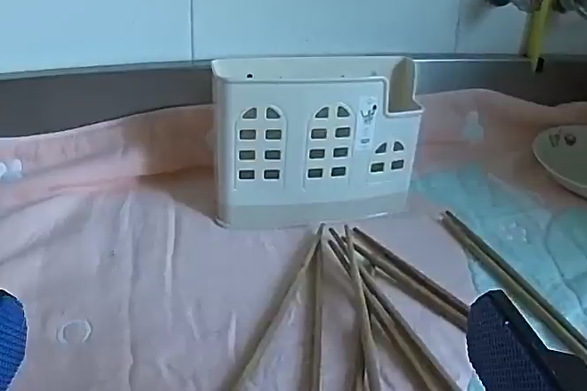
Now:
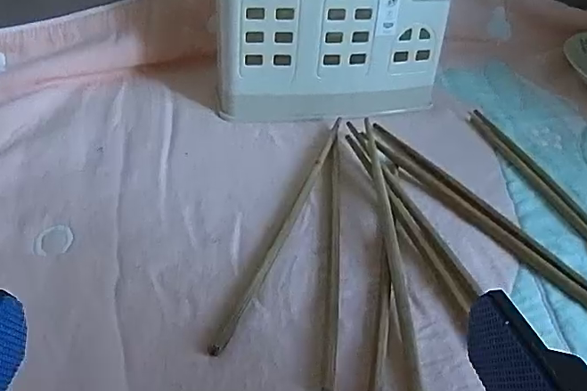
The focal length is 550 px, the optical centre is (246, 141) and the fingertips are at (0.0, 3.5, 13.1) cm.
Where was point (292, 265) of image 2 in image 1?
[280, 354]
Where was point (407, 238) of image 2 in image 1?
[380, 328]
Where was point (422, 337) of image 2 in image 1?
out of view
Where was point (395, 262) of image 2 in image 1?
[368, 348]
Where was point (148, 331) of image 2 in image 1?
out of view
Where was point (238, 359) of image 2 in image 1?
out of view
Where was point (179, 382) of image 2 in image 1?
out of view
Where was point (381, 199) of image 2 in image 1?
[358, 296]
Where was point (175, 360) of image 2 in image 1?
out of view
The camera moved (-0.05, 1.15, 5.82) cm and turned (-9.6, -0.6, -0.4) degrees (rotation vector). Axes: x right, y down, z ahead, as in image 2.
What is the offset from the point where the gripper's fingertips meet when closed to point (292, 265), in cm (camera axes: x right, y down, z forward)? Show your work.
In image 1: (280, 354)
Lens distortion: too large to triangulate
Depth ≈ 31.4 cm
Right of the camera ≈ 2.7 cm
Down from the camera ≈ 7.3 cm
Offset = (right, down, depth) − fingertips = (2.7, 7.3, 31.4) − (0.0, 3.5, 13.1) = (2.7, 3.8, 18.3) cm
Is that point where the fingertips would close? no
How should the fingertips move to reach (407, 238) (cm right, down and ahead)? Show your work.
In image 1: (380, 328)
Lens distortion: too large to triangulate
Depth ≈ 33.4 cm
Right of the camera ≈ 10.2 cm
Down from the camera ≈ 6.1 cm
Offset = (right, down, depth) − fingertips = (10.2, 6.1, 33.4) − (0.0, 3.5, 13.1) = (10.2, 2.6, 20.3) cm
Is that point where the fingertips would close? no
